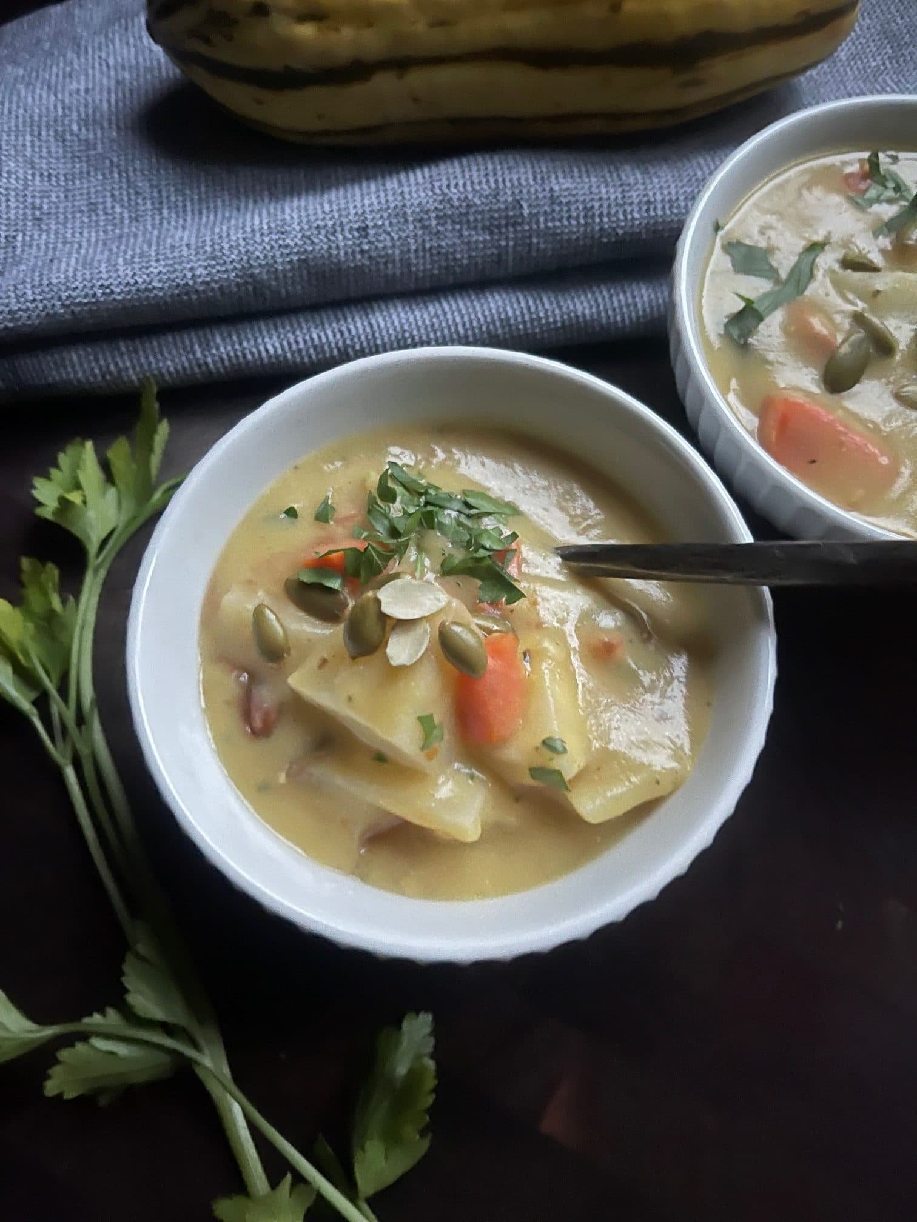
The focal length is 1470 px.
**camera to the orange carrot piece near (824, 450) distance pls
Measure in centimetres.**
30.9 cm

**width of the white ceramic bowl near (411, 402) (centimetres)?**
12.1 cm

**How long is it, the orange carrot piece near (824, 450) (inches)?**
1.2 in

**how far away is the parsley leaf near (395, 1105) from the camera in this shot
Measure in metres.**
0.277 m

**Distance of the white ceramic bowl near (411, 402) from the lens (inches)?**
11.8 in

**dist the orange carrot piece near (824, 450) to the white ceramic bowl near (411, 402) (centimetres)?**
8.8 cm

